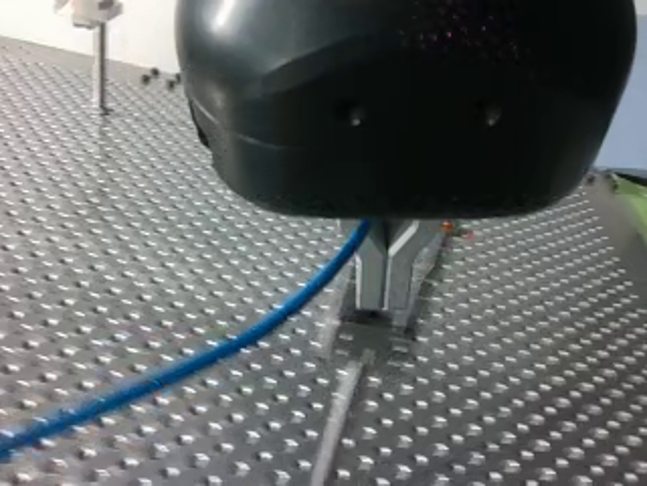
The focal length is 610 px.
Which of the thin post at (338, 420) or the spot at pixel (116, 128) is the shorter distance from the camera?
thin post at (338, 420)

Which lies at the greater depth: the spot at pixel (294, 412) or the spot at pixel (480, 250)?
spot at pixel (480, 250)

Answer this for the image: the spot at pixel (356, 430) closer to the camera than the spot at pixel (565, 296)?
yes

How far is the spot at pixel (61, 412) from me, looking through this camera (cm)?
30.5

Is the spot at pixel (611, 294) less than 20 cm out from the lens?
no

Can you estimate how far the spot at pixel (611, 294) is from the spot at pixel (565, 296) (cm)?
4.9

